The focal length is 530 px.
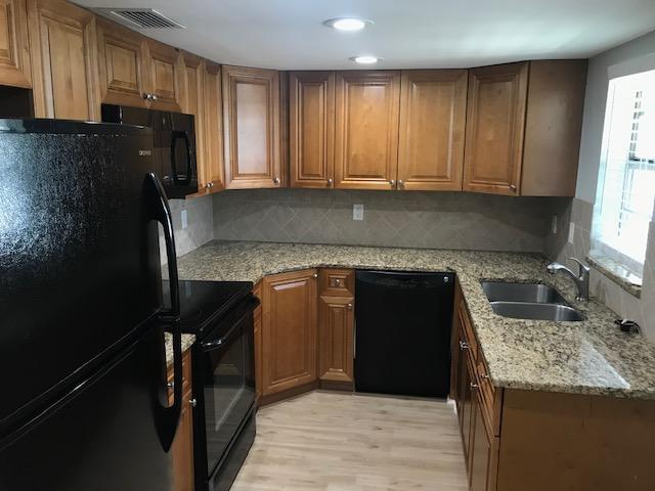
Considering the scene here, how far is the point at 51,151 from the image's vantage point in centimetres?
99

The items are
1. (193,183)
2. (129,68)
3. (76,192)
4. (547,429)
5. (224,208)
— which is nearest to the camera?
(76,192)

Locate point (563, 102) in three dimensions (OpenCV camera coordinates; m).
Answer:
(1.37, -0.83, 3.05)

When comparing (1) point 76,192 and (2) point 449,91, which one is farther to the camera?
(2) point 449,91

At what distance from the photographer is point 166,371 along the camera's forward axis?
1.51 meters

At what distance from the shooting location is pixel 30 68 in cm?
162

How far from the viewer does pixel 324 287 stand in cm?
345

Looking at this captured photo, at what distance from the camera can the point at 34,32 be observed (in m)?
1.64

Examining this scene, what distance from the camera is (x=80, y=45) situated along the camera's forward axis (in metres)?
1.89

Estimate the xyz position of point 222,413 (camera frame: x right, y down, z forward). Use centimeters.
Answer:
(-48, 78, 243)

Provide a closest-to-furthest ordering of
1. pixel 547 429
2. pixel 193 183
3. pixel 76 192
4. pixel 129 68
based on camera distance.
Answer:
1. pixel 76 192
2. pixel 547 429
3. pixel 129 68
4. pixel 193 183

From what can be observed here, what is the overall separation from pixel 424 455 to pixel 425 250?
1487mm

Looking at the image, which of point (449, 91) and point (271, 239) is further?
point (271, 239)

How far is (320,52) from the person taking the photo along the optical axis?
2807mm

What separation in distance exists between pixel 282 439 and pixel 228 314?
1.08m

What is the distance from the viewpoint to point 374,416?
3303mm

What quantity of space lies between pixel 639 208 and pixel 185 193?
82.9 inches

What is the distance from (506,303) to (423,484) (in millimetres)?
1026

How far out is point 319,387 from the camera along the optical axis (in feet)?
11.9

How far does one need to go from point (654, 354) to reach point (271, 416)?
2.16m

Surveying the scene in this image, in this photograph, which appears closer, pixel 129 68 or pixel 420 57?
pixel 129 68

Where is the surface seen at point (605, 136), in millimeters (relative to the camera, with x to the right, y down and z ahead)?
(1440, -565, 2732)

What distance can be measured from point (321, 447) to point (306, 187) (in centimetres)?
169
